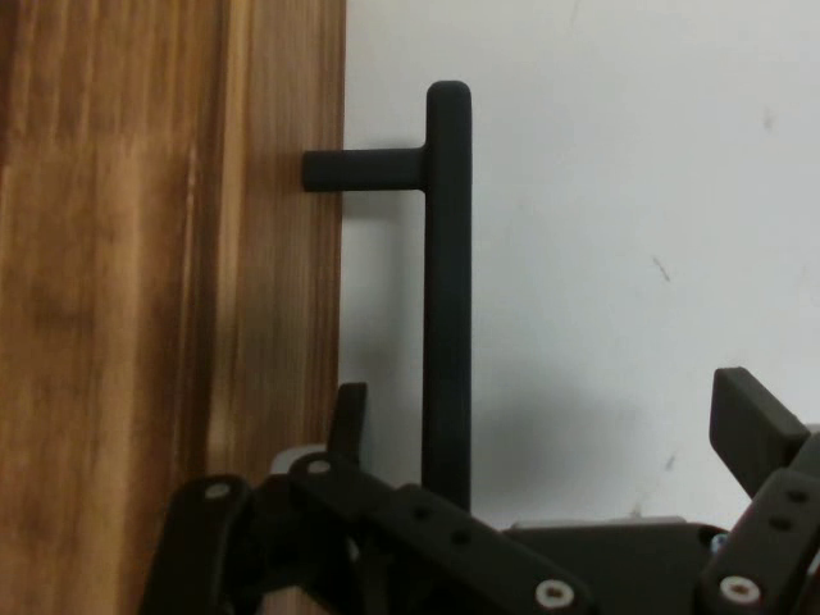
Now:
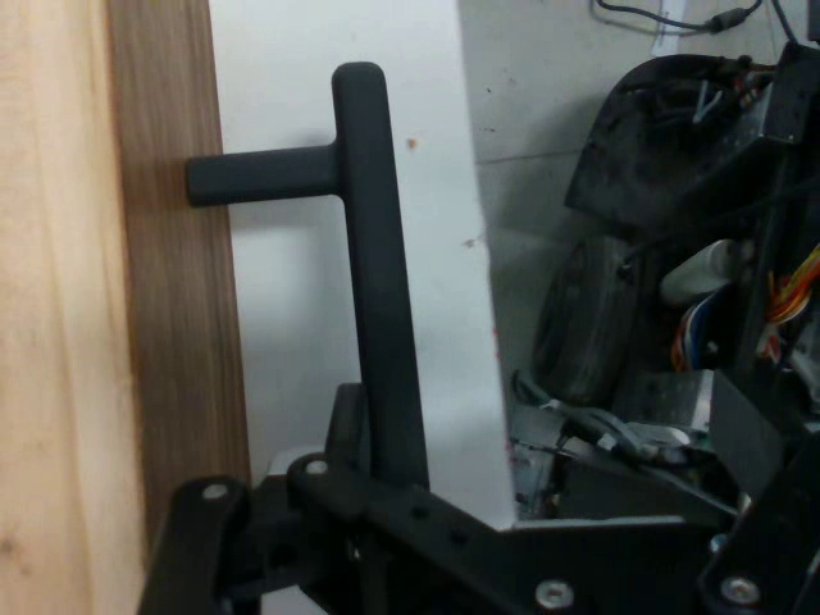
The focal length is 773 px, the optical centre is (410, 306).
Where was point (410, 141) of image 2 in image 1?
out of view
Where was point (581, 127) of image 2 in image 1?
out of view
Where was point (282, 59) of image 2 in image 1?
out of view
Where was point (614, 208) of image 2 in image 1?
out of view
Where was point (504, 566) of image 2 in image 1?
on the gripper
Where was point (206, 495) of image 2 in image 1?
on the gripper
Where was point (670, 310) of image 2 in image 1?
out of view
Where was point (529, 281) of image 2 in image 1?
out of view
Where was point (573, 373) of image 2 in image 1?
out of view
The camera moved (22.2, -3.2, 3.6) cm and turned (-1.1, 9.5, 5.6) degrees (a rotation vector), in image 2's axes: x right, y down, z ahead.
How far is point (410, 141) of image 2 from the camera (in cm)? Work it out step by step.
Match in image 1: out of view, so can't triangulate
Depth by eye ≈ 26.3 cm
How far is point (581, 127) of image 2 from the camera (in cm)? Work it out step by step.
Match in image 1: out of view, so can't triangulate
Depth by eye ≈ 78.2 cm
